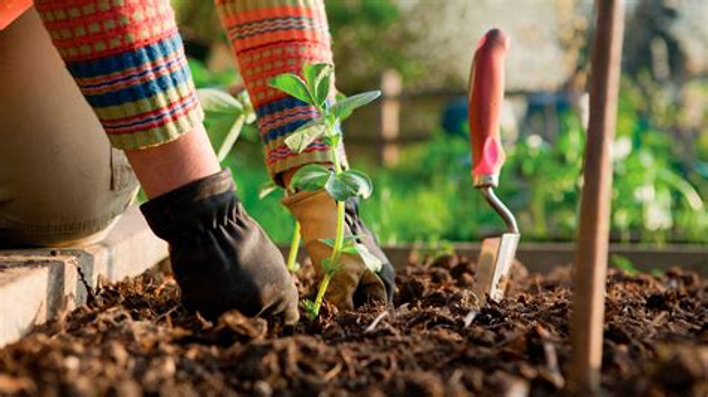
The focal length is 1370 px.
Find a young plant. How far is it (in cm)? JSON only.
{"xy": [326, 175], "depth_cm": 113.0}
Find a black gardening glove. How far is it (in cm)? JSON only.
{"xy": [221, 251], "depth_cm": 106.8}
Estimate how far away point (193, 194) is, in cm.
105.8
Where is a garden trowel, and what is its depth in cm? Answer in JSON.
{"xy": [490, 160], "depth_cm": 127.5}
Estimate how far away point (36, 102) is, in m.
1.28
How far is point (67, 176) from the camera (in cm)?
130.6
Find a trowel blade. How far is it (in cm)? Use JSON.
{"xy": [495, 266], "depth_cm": 128.9}
